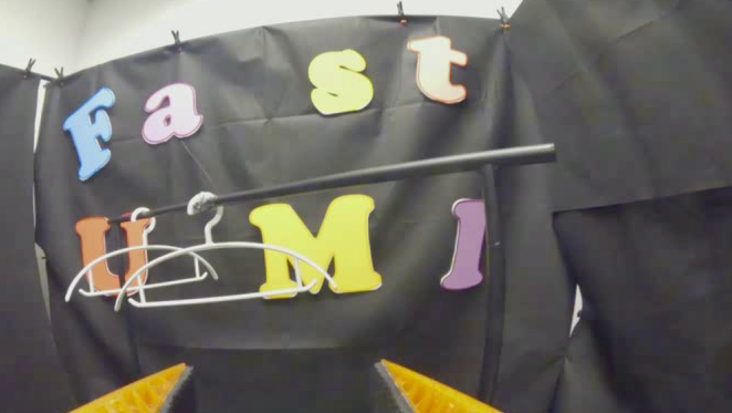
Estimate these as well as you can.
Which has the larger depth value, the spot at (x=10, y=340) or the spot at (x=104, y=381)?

The spot at (x=104, y=381).

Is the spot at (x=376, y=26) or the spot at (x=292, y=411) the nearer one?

The spot at (x=292, y=411).

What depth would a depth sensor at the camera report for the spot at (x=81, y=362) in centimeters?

82.4 cm.

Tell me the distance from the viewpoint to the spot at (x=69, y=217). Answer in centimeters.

92.1 cm.

